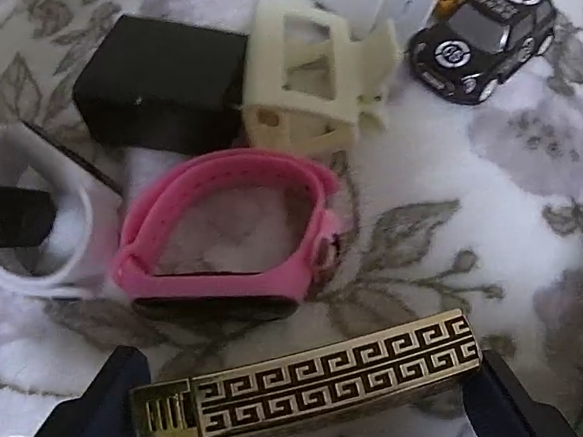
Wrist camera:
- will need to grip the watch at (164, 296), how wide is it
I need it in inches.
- 2.4 inches
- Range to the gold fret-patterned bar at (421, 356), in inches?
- 4.0 inches
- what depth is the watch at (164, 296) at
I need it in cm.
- 11.9 centimetres
